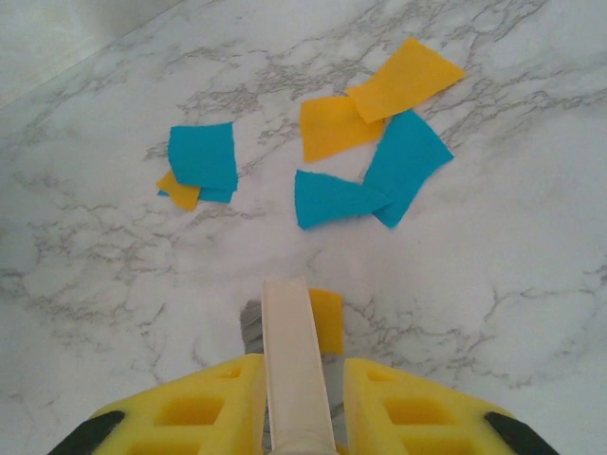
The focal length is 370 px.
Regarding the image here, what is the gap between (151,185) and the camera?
31.8 cm

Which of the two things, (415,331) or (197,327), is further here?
(197,327)

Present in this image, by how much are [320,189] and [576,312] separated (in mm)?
155

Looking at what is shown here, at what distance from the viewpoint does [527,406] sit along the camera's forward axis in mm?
175

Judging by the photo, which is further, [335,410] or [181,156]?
[181,156]

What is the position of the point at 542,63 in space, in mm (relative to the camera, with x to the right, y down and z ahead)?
(141, -98, 217)

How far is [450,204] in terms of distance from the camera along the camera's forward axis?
0.706ft

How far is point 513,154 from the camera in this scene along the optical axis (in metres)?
0.209

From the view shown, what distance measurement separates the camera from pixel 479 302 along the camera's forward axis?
19.5 cm

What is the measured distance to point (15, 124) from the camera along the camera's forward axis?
43.9 cm

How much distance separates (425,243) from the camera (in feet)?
0.705

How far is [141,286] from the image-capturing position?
0.951 feet

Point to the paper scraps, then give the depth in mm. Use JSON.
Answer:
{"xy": [403, 175], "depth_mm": 231}

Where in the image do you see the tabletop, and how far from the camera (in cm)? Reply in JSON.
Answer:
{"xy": [493, 312], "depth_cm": 19.1}

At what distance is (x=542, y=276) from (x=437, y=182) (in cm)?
7.5

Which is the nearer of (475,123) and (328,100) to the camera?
(475,123)

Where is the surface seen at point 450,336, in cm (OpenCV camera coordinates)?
(7.8, 5.6, 19.6)

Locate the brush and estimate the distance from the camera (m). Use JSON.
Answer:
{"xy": [297, 360], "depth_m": 0.088}

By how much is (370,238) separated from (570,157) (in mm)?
115

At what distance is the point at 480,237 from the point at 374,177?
7.3cm
